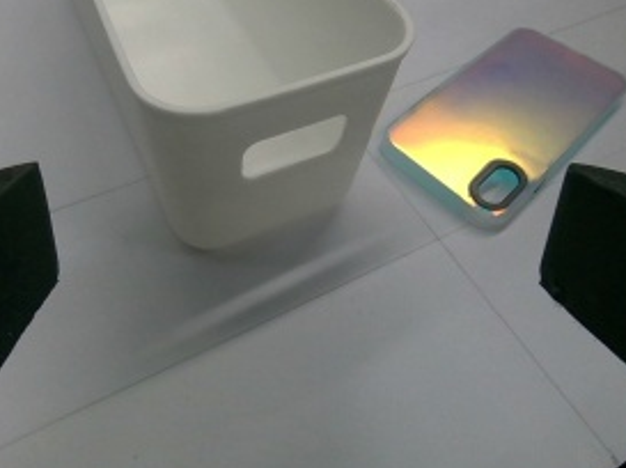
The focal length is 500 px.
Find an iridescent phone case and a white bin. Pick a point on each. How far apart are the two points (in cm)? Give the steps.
Iridescent phone case: pixel (482, 138), depth ≈ 25.6 cm
White bin: pixel (251, 37), depth ≈ 29.7 cm
Difference across the image ≈ 13.8 cm
Depth difference = 29.7 - 25.6 = 4.1 cm
Straight-line distance = √(difference across the image² + depth difference²) = √(13.8² + 4.1²) = 14.4 cm
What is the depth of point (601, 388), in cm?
19.8
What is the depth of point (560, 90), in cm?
28.7
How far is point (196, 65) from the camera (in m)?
0.290
